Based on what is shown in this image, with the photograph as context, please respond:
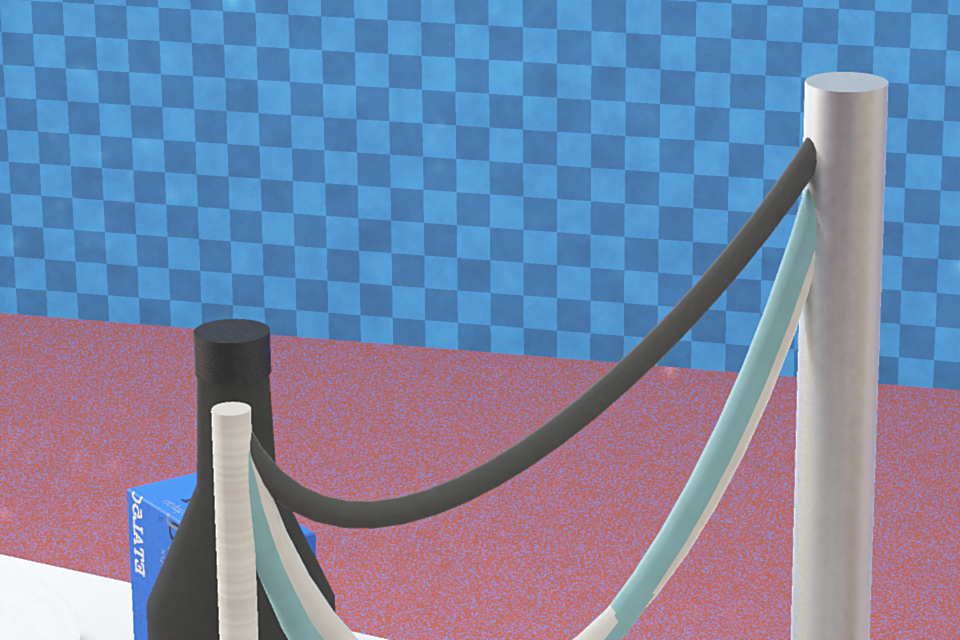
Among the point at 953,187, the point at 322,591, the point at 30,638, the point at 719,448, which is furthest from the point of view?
the point at 953,187

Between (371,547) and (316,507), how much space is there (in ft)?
10.105

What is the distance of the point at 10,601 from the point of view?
5.616 ft

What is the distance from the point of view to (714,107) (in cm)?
457.8

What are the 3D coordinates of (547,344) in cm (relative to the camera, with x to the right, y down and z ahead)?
(10.1, 3.7, 476.0)

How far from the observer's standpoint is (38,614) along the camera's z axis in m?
1.692

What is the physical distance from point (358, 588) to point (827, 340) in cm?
292.5

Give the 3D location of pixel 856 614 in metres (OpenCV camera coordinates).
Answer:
(0.127, 0.100, 1.077)

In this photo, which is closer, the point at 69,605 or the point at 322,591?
the point at 322,591

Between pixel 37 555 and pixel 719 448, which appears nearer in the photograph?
pixel 719 448

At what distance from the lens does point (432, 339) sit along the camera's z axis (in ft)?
15.769

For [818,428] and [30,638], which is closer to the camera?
[818,428]

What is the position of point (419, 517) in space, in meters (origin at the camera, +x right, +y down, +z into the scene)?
(-0.019, 0.063, 1.011)

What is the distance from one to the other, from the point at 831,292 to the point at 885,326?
11.826 ft

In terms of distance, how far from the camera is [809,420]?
3.468 ft

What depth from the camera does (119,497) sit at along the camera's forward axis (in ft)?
13.897

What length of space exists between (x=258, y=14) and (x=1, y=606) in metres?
3.069

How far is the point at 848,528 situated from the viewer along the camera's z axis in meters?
1.065

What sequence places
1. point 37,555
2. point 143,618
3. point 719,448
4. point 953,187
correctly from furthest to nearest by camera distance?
point 953,187
point 37,555
point 143,618
point 719,448

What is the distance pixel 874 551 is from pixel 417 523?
1.942ft

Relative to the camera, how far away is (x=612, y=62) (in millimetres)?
4597

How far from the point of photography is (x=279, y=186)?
479.5 cm

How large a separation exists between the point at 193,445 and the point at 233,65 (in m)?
0.648
